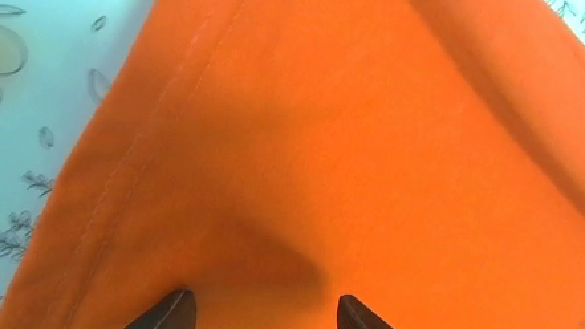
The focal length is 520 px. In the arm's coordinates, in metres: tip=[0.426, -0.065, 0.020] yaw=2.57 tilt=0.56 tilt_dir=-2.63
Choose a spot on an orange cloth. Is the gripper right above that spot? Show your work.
Orange cloth: at (350, 108)
Spot straight below the gripper: (253, 293)
Gap right in the picture ≈ 0.027 m
Gap up in the picture ≈ 0.053 m
Picture right, in the arm's axes = (cos(yaw), sin(yaw)) = (cos(2.57), sin(2.57)) = (-0.841, 0.541)
Picture up, in the arm's axes = (-sin(yaw), cos(yaw)) = (-0.541, -0.841)
Move = gap right * picture right + gap up * picture up = 0.027 * (-0.841, 0.541) + 0.053 * (-0.541, -0.841) = (-0.051, -0.030) m
Target = tip + move = (0.426, -0.065) + (-0.051, -0.030) = (0.375, -0.095) m
Length of the move = sqrt((-0.051)^2 + (-0.030)^2) = 0.059 m
Lined up (within 0.02 m)? 0.059 >= 0.02, so no
